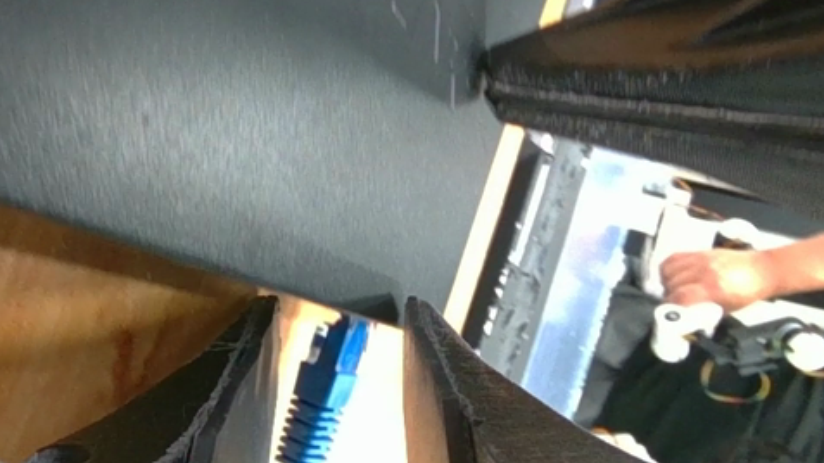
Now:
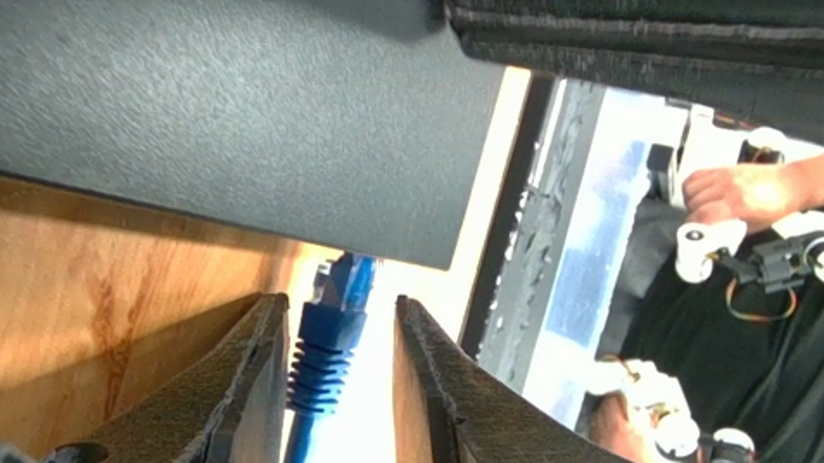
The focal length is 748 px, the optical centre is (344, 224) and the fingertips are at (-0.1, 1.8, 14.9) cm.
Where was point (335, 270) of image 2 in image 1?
[331, 333]
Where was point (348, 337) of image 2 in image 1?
[339, 397]
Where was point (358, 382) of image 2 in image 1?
[348, 436]
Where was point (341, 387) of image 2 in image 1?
[330, 444]
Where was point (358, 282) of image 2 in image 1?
[352, 345]
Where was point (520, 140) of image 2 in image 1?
[503, 221]
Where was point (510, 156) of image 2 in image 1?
[493, 236]
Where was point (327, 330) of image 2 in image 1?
[320, 389]
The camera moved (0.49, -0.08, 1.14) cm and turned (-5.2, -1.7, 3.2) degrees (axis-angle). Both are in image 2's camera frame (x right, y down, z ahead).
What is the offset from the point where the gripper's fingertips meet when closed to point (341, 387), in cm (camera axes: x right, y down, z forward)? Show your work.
Match in image 1: (330, 444)
Lens distortion: small, but the shift is too small to rely on once the turn is undone
Estimated depth ≈ 15.2 cm
Right of the camera = (x - centre x) * depth / focal length = (341 - 344) * 15.2 / 748 = -0.1 cm
Down from the camera = (y - centre y) * depth / focal length = (387 - 224) * 15.2 / 748 = 3.3 cm
Offset = (right, down, depth) - fingertips = (-0.1, 3.3, 15.2) - (-0.1, 1.8, 14.9) = (0.0, 1.5, 0.3) cm
Is that point where the fingertips would close? maybe
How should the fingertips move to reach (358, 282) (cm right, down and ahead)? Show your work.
Match in image 1: (352, 345)
Lens distortion: small
With the camera's turn undone = (352, 345) rotated by (5.2, 1.7, -3.2) degrees = (379, 275)
Parallax in x = 379 - 358 = 21 px
Pixels from centre = 379 - 344 = 35 px
Depth = (focal length * move right - pixels from centre * move ahead) / parallax = (748 * 0.49 - 35 * 1.14) / 21 = (366.52 - 39.9) / 21 = 326.62 / 21 = 15.6 cm
Right of the camera = (x - centre x) * depth / focal length = (358 - 344) * 15.6 / 748 = 0.3 cm
Down from the camera = (y - centre y) * depth / focal length = (282 - 224) * 15.6 / 748 = 1.2 cm
Offset = (right, down, depth) - fingertips = (0.3, 1.2, 15.6) - (-0.1, 1.8, 14.9) = (0.4, -0.6, 0.7) cm
Is that point where the fingertips would close? maybe
